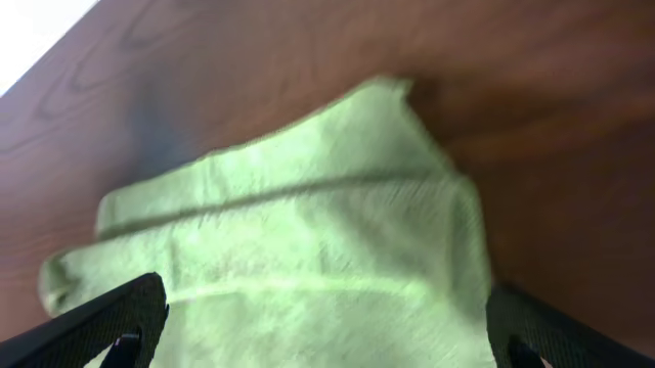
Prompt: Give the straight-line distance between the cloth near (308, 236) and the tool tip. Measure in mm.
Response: 75 millimetres

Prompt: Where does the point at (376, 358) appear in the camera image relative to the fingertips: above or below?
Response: below

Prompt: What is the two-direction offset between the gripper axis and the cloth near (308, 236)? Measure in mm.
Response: left: 8 millimetres, down: 24 millimetres

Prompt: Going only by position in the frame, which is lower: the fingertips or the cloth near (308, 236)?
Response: the fingertips

